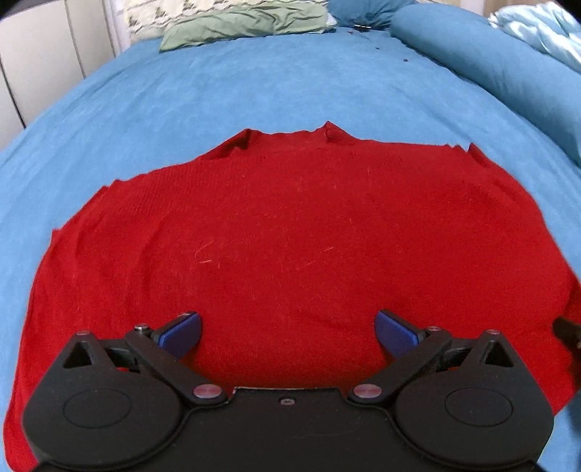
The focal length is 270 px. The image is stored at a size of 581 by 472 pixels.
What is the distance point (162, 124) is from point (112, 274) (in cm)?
23.1

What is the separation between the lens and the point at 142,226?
0.578ft

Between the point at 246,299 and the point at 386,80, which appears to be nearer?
the point at 246,299

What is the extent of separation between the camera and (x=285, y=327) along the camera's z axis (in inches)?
5.15

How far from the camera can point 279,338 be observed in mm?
127

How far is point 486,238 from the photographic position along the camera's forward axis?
159 millimetres

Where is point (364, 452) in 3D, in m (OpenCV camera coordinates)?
(0.015, 0.040, 0.041)

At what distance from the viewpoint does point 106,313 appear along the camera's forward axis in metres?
0.134

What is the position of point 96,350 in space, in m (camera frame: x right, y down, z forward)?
(-0.066, 0.034, 0.071)

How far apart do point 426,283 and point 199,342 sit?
0.128 meters

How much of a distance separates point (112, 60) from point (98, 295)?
1.132m

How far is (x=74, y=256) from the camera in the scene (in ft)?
0.525

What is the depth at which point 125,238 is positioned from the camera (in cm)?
16.9

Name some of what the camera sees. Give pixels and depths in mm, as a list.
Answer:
- green cloth [246, 20]: 676 mm
- rolled blue duvet [483, 65]: 359 mm
- blue bedsheet [254, 83]: 363 mm
- red knitted garment [290, 246]: 161 mm

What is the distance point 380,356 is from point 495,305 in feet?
0.282

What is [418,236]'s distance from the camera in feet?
0.531

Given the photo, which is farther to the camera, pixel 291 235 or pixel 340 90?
pixel 340 90

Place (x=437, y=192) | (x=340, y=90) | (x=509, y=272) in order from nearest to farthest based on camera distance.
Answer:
1. (x=509, y=272)
2. (x=437, y=192)
3. (x=340, y=90)
